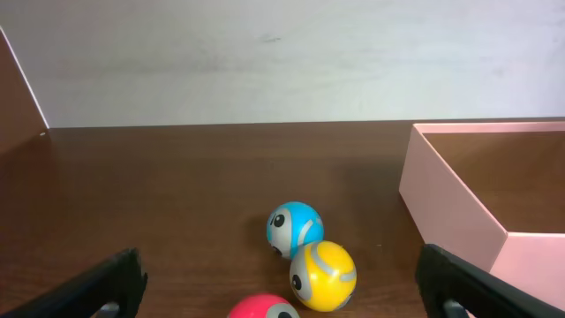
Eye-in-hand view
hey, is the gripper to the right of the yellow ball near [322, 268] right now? no
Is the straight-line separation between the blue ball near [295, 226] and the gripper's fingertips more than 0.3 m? no
